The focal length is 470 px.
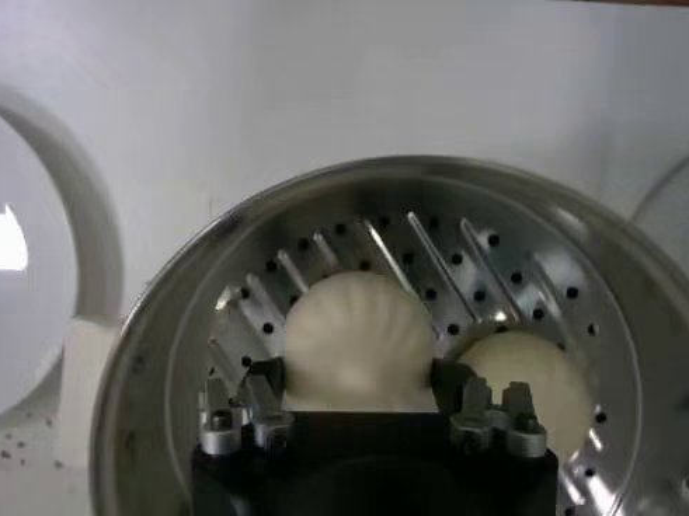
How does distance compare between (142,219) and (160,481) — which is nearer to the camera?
(160,481)

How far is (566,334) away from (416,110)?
225mm

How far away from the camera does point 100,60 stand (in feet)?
1.31

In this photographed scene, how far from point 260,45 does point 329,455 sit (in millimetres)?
353

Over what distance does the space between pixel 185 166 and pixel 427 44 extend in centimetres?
23.2

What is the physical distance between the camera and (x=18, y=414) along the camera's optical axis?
44.8cm

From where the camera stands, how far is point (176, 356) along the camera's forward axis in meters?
0.27

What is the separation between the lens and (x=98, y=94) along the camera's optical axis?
403 mm

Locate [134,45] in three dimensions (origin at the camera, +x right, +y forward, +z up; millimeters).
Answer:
(-181, 396, 183)

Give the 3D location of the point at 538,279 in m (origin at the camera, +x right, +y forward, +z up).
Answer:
(0.109, 0.264, -0.012)

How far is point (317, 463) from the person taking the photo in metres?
0.14

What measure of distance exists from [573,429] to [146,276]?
0.36 metres

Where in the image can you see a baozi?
(357, 344)

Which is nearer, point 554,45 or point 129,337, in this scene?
point 129,337

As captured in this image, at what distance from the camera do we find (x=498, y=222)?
0.26 meters

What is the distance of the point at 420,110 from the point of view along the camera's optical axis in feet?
1.31

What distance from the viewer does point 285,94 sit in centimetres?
39.9

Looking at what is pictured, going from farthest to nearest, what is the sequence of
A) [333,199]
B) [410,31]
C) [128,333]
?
[410,31]
[333,199]
[128,333]
